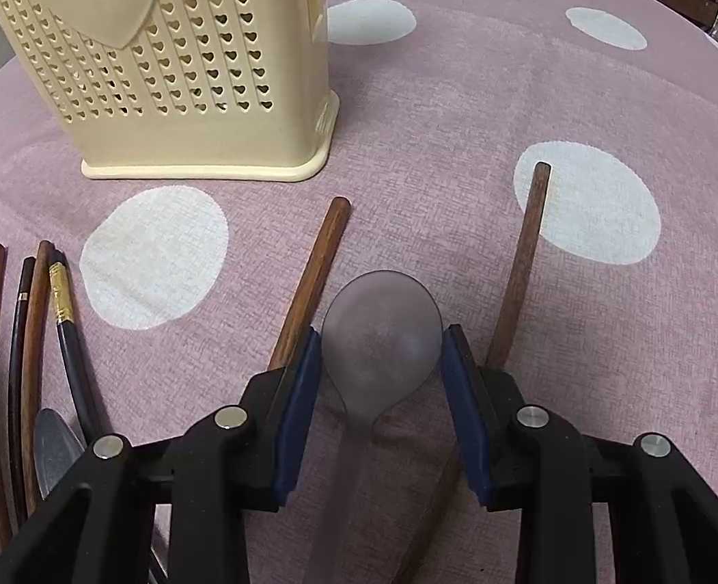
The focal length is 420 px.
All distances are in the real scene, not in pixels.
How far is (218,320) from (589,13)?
345 mm

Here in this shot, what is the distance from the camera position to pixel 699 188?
156 mm

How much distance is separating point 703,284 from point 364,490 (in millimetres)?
153

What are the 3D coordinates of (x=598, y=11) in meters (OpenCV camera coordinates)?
(0.200, -0.226, 0.248)

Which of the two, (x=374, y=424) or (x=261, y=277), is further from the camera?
(x=261, y=277)

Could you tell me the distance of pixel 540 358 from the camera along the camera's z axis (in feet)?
0.42

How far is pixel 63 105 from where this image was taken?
14.0cm

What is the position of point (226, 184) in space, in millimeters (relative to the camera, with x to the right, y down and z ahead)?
(-57, -45, 170)

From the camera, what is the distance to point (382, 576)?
0.10 m

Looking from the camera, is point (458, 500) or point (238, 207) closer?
point (458, 500)

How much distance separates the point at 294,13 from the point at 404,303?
99mm

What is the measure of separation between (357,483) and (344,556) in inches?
0.91

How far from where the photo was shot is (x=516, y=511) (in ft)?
0.34

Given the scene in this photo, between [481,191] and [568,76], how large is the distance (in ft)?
0.38

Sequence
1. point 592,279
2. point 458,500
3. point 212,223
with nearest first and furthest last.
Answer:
1. point 458,500
2. point 592,279
3. point 212,223

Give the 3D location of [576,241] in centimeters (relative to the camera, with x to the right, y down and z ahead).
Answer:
(8.4, -1.8, 14.7)

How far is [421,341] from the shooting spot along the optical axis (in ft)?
0.42

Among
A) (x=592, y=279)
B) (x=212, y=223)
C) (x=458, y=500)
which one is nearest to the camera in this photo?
(x=458, y=500)

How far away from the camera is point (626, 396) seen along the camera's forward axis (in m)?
0.12

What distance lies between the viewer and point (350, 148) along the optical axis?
0.17m

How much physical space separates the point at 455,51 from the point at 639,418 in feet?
0.69

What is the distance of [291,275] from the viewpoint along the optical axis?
0.482 feet

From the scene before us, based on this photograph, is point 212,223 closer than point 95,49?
No
